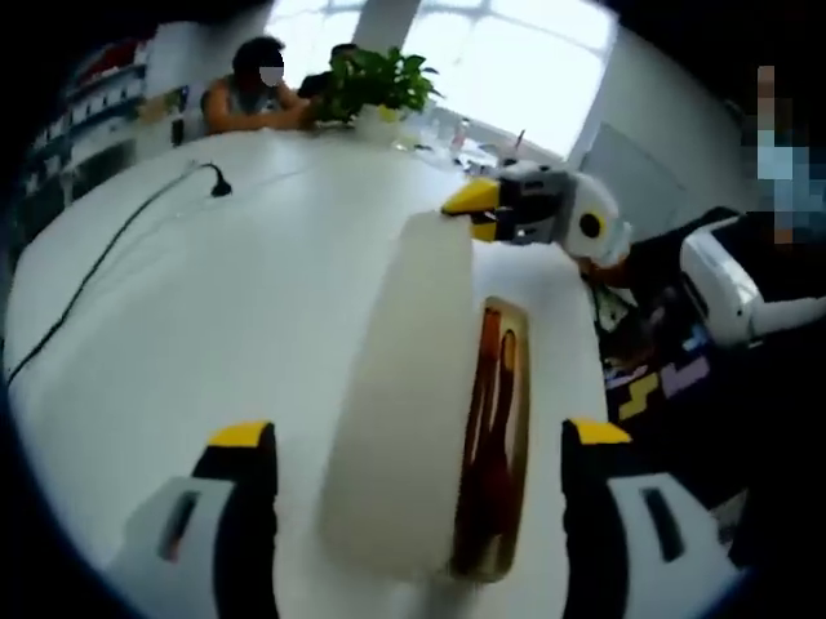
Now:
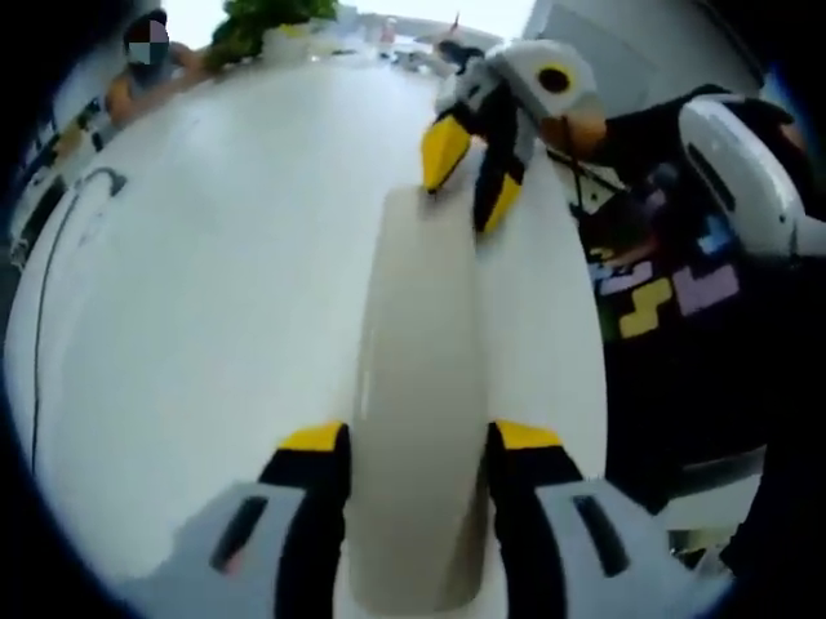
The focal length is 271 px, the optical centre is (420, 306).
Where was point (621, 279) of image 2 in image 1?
[622, 378]
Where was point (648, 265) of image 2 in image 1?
[645, 367]
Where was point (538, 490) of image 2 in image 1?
on the gripper
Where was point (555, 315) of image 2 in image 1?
[572, 395]
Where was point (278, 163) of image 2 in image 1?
[383, 241]
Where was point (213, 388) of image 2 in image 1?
[324, 391]
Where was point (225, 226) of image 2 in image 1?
[342, 276]
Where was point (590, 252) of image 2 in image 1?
[601, 359]
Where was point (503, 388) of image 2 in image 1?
[535, 435]
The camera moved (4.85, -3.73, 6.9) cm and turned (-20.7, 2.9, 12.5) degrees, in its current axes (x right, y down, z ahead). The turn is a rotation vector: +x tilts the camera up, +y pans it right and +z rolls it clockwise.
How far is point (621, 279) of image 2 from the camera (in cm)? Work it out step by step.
Match in image 1: (622, 378)
Lens distortion: too large to triangulate
Depth by eye ≈ 21.0 cm
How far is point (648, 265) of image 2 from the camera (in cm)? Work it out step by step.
Match in image 1: (645, 367)
Lens distortion: too large to triangulate
Depth by eye ≈ 18.4 cm
